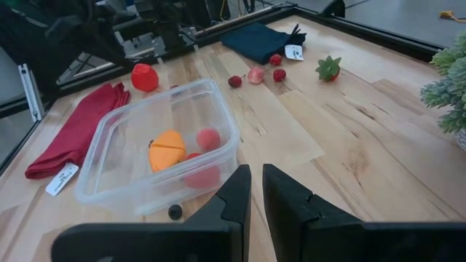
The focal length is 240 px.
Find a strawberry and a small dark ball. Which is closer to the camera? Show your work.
Strawberry: at (328, 69), depth ≈ 37.1 cm
Small dark ball: at (175, 211), depth ≈ 25.3 cm
Depths: 25.3 < 37.1
Closer to the camera: small dark ball
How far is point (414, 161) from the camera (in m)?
0.24
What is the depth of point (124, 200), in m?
0.23
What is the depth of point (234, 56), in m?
0.57
